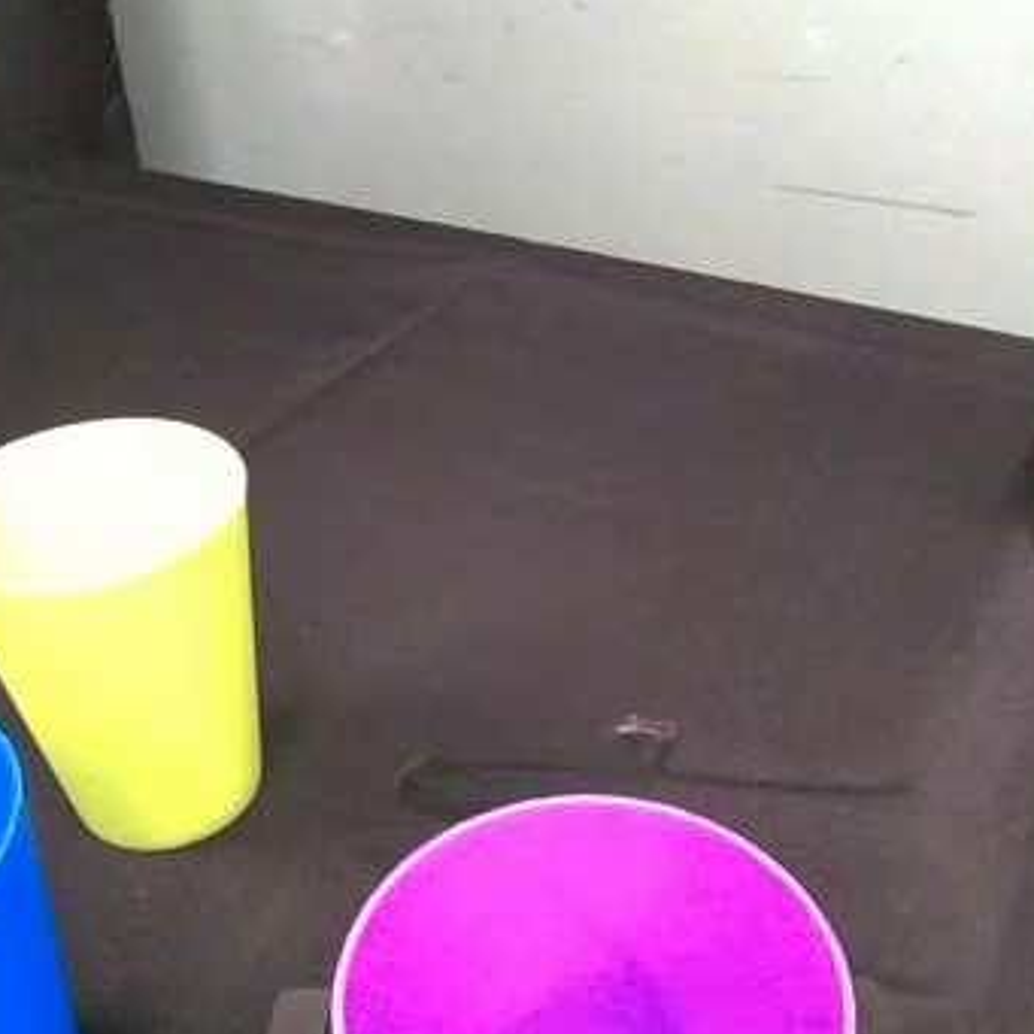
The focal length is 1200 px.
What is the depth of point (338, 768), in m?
0.292
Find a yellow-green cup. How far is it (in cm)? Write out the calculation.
Pixel: (89, 544)
Edges: (79, 427), (101, 839)
Apparent size = sqrt((101 - 79)^2 + (839 - 427)^2) = 413 px
Physical size: about 9.2 cm
Depth = focal length * physical size / apparent size = 1200 * 9.2 / 413 = 26.7 cm
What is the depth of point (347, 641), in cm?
33.1
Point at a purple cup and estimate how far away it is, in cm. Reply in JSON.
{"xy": [595, 1002], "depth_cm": 18.4}
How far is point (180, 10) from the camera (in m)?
0.932
